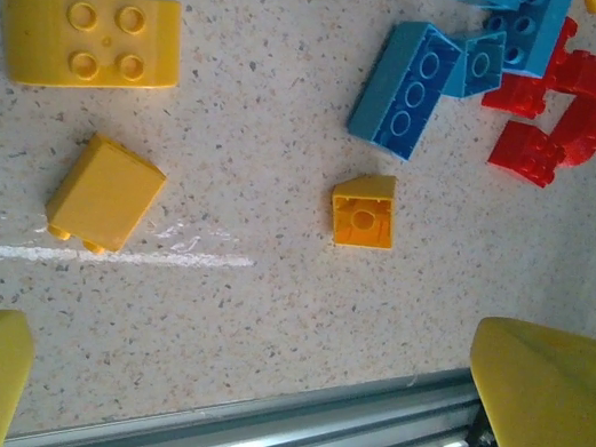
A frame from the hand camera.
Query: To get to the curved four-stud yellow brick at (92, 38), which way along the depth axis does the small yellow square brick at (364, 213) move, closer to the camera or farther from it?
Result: Closer
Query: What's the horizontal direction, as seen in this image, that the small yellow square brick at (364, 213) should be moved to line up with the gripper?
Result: Left
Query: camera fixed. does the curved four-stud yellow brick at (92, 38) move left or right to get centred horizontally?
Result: Right
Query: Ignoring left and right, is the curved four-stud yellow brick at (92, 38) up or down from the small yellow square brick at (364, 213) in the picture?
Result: Up
